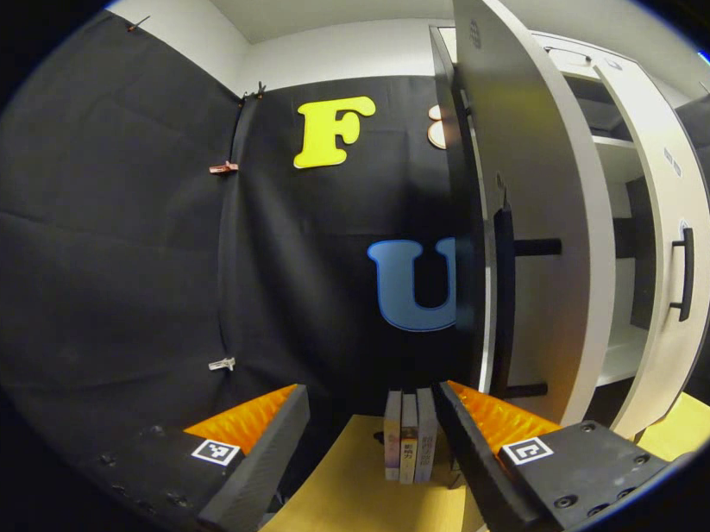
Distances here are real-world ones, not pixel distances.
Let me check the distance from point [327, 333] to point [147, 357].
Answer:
The distance is about 55.1 cm.
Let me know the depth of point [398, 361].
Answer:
82.6 cm.
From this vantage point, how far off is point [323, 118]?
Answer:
That's 84.7 cm.
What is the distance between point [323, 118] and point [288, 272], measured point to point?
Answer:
Best guess: 62.0 cm.
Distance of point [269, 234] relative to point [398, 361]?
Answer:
Straight line: 61.6 cm.
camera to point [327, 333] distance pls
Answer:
Maybe 85.4 cm.
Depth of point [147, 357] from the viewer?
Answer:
Close to 50.0 cm.
